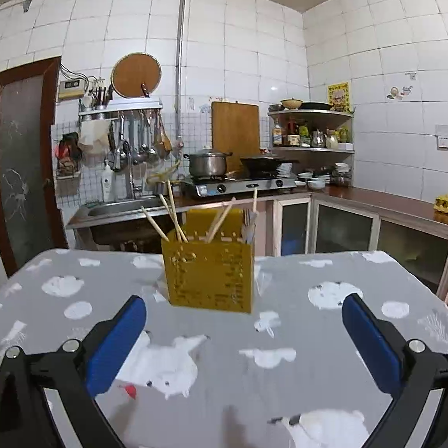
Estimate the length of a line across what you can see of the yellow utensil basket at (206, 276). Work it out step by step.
True size ≈ 18.3 cm
Edge pixels: (206, 209), (208, 308)
Apparent size = √((208 − 206)² + (308 − 209)²) = 99 px
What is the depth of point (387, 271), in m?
0.509
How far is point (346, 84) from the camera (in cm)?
176.1
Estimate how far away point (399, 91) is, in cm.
133.4
